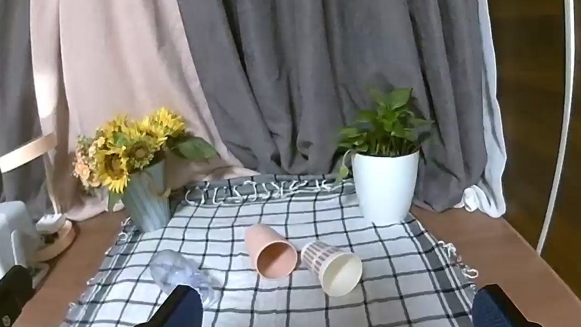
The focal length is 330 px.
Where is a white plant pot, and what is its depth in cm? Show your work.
Position in the image: (386, 181)
Opposite edges: (356, 190), (414, 188)
Span in the image = sqrt((414 - 356)**2 + (190 - 188)**2) = 58 px
True span ~ 12.2 cm
Distance from the camera = focal length * true span / span in the image = 330 * 12.2 / 58 = 69.4 cm
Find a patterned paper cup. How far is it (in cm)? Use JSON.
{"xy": [336, 266], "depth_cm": 49.7}
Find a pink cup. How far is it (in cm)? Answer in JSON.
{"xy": [273, 256], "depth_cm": 57.1}
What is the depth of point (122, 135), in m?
0.585
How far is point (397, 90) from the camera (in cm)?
67.5
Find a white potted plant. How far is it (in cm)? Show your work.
Position in the image: (383, 140)
Opposite edges: (363, 215), (395, 89)
Span in the image = sqrt((395 - 363)**2 + (215 - 89)**2) = 130 px
True span ~ 28.0 cm
Distance from the camera = focal length * true span / span in the image = 330 * 28.0 / 130 = 71.1 cm
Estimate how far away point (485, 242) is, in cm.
61.8
